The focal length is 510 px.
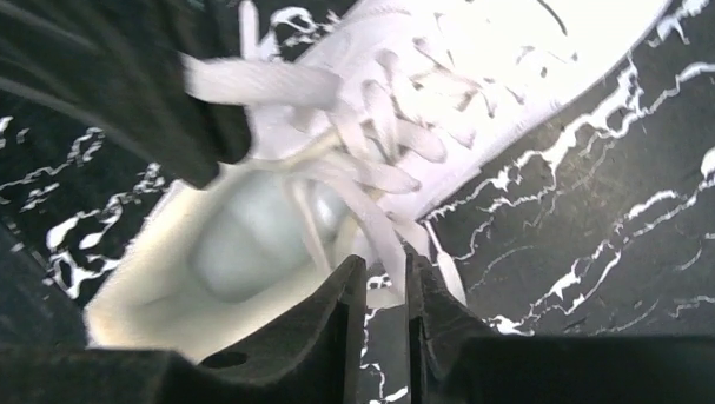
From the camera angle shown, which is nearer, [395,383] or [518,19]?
[518,19]

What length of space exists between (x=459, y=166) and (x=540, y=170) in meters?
0.098

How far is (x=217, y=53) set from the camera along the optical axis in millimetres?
99

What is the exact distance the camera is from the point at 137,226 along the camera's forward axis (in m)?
0.304

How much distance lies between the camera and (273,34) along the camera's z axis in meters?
0.270

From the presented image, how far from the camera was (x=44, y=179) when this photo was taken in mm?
310

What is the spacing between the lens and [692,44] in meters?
0.231

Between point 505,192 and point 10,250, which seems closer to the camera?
point 505,192

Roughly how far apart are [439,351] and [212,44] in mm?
68

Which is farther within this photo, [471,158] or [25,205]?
[25,205]

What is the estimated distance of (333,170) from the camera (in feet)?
0.542

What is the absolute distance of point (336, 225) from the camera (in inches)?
6.85

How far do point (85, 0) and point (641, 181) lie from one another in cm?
25.0

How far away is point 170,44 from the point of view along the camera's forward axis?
91 mm

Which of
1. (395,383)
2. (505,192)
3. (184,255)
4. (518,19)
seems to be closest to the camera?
(518,19)

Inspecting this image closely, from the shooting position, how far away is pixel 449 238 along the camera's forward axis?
10.68 inches

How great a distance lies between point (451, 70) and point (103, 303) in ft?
0.481

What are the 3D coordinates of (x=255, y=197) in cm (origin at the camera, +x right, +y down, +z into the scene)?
(-4.7, -0.2, 24.3)

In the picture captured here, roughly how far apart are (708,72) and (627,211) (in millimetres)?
78

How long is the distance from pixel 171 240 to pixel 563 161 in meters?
0.187

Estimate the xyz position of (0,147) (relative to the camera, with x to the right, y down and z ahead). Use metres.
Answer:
(-0.202, -0.031, 0.311)

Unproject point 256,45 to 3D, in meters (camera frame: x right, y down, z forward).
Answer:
(-0.052, -0.081, 0.272)

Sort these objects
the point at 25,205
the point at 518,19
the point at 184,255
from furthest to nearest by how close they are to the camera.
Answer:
the point at 25,205 → the point at 184,255 → the point at 518,19
